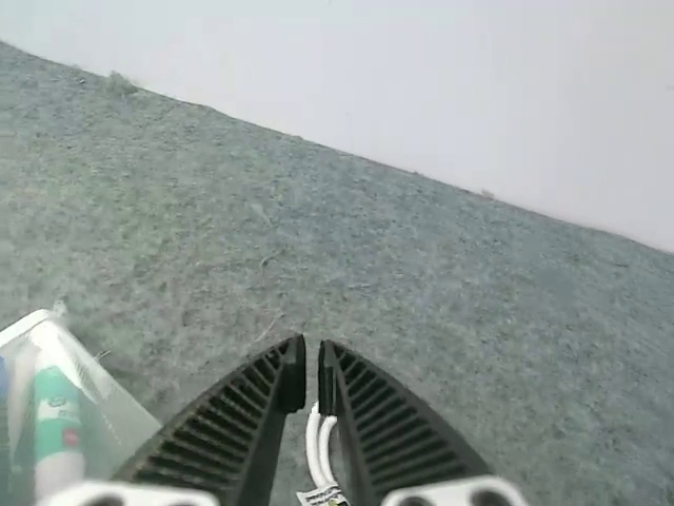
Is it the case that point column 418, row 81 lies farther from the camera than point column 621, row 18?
Yes.
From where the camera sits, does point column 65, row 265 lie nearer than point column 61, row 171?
Yes.
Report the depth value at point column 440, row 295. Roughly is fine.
Around 34 centimeters.
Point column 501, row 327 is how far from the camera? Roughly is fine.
Around 33 centimeters.
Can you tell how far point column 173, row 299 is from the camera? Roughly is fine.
Around 31 centimeters.
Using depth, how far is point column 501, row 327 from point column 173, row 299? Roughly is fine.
Around 22 centimeters.
